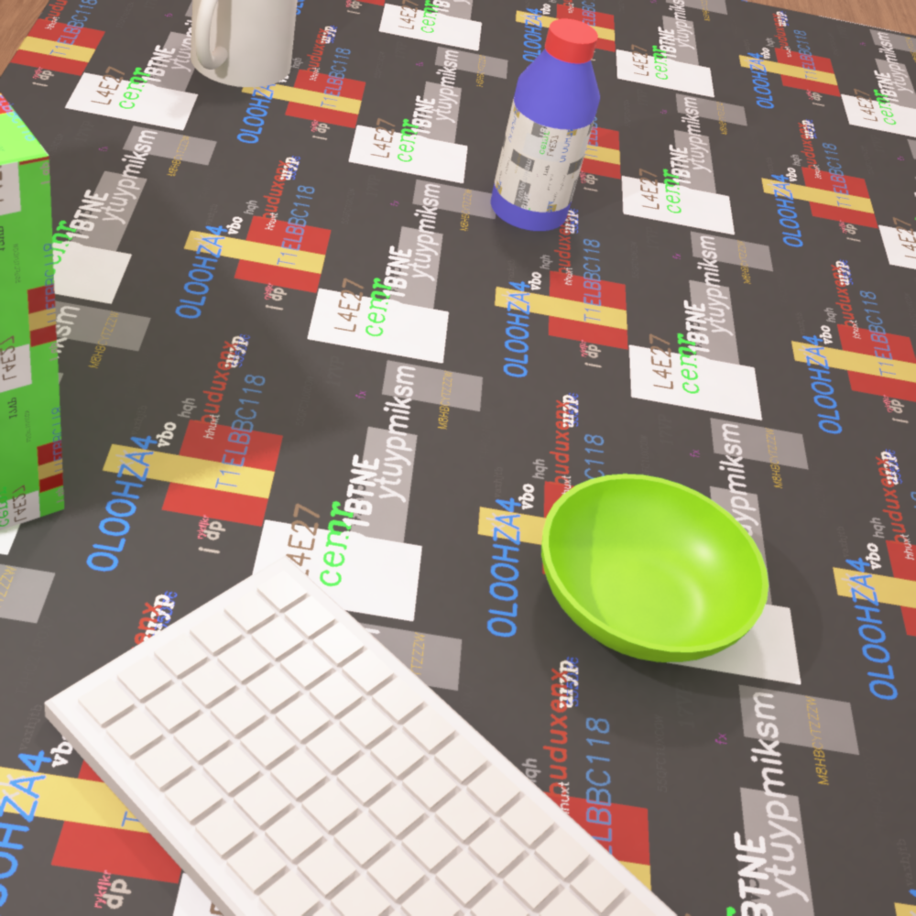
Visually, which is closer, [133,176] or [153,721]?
[153,721]

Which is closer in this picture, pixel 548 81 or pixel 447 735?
pixel 447 735

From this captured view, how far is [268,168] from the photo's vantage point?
868 millimetres

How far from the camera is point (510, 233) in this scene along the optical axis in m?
0.864

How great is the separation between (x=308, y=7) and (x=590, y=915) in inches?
29.79

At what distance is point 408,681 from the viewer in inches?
22.94

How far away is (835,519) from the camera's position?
28.57 inches

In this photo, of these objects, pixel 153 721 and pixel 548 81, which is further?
pixel 548 81

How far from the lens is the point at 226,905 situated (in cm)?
49.9

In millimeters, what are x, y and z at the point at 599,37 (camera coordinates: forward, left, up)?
(1085, -115, 343)

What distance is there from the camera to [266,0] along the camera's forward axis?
89.3cm

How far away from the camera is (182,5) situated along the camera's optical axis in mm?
1001

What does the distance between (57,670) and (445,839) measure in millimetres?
183

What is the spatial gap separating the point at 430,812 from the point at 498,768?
0.037 meters

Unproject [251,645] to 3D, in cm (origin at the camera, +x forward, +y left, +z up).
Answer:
(57.8, 9.0, -8.1)

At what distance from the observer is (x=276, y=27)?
2.991 ft

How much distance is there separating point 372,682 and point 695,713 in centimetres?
15.4

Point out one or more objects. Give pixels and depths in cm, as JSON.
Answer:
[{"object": "bottle", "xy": [548, 130], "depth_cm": 81.9}]
